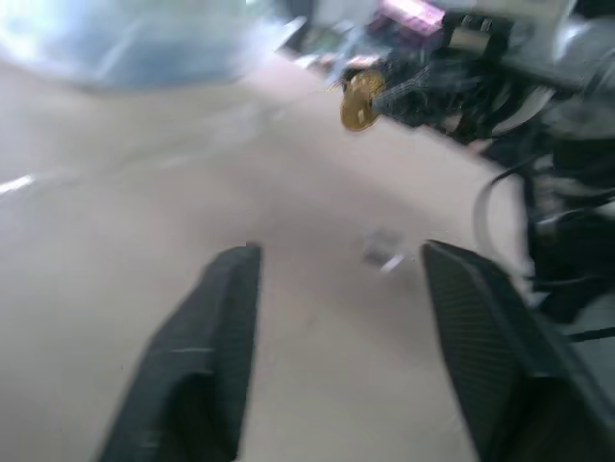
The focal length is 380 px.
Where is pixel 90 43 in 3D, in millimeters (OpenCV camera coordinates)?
(-206, -184, 361)

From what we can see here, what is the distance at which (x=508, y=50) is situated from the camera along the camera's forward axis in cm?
18.8

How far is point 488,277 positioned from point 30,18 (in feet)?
1.37

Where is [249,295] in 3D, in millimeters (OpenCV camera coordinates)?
(-12, 13, 82)

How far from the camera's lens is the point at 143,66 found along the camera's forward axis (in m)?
0.42

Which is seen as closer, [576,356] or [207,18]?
[576,356]

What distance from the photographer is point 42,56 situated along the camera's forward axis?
0.34m

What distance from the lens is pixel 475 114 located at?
20.3 centimetres

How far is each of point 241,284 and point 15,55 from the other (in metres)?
0.40

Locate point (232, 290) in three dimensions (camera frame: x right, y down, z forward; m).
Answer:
(-0.014, 0.011, 0.072)

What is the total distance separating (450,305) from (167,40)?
461 mm

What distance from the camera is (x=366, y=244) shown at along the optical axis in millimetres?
335

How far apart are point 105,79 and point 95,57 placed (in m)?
0.02

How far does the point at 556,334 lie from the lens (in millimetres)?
63

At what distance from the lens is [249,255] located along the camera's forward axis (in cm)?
8.4

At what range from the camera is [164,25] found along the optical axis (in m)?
0.42

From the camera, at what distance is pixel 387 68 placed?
0.660ft

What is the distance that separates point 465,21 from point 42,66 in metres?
0.36

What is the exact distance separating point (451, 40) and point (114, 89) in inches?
12.80
